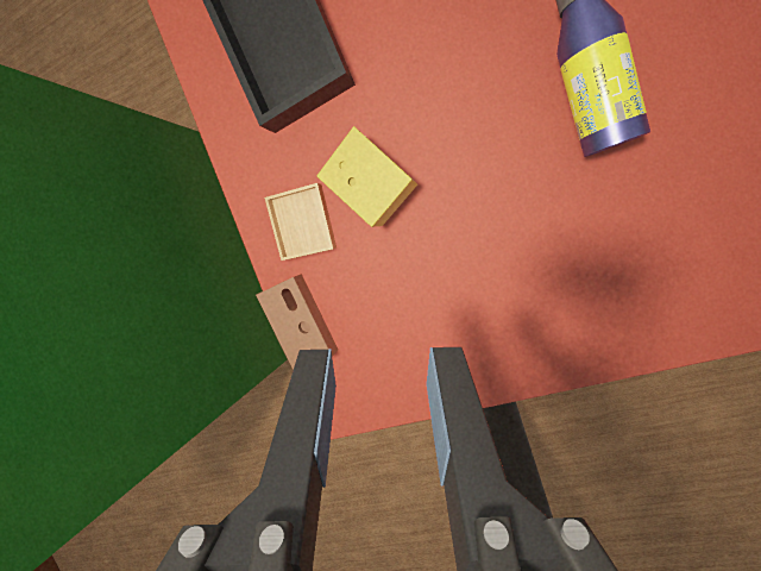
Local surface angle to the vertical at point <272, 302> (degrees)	90°
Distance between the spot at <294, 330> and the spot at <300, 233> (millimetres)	109 mm
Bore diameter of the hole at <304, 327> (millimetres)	14 mm
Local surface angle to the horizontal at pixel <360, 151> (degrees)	0°
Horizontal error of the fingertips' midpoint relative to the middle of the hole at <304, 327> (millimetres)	159 mm
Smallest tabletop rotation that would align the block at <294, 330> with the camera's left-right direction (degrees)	64°
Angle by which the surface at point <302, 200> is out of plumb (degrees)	90°
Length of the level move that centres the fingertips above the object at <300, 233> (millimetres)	153 mm
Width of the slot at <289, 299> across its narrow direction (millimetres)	12 mm
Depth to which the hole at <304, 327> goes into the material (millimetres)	6 mm
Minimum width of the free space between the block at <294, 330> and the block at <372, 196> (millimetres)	105 mm
